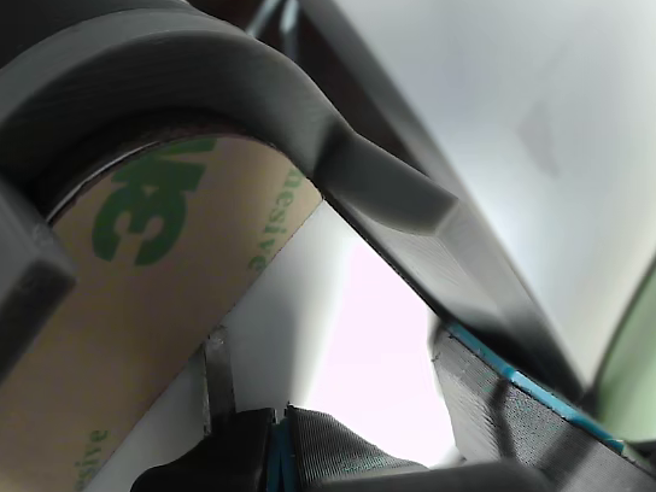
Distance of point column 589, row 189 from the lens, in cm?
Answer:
About 38.8 centimetres.
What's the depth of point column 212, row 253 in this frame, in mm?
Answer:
About 102 millimetres.
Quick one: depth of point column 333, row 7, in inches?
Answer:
About 9.1 inches.
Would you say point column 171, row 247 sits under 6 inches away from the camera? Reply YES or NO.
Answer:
YES.
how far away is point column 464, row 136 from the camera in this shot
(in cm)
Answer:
About 30.1 centimetres.
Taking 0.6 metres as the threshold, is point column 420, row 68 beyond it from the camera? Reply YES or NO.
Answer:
NO.
